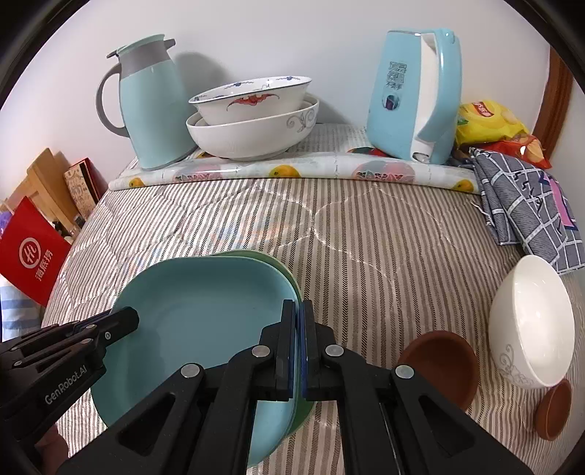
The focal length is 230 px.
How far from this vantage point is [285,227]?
0.756 feet

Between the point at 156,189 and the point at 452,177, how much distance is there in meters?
0.431

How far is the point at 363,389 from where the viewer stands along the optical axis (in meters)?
0.056

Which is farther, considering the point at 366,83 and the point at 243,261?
the point at 366,83

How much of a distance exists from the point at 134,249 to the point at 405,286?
304mm

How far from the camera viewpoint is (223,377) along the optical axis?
61 millimetres

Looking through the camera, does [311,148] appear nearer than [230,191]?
No

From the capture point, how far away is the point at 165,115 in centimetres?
26.7

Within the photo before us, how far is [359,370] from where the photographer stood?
0.066m

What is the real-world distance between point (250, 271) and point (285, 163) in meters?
0.164

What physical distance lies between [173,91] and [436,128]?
38.3cm

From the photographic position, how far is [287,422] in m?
0.091

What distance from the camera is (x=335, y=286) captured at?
18.9cm

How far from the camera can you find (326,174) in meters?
0.263

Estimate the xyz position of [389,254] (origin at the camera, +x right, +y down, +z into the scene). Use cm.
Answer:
(8.9, 0.5, 20.4)

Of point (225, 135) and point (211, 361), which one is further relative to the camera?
point (225, 135)

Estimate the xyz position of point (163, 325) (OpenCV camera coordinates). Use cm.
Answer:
(-10.6, 6.0, 14.8)

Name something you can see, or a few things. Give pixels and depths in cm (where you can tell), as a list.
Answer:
- teal plate (197, 322): 15.2 cm
- electric kettle (413, 99): 21.0 cm
- white bowl (530, 322)
- green plate (279, 266)
- brown bowl (439, 365): 12.6 cm
- small brown dish (554, 409)
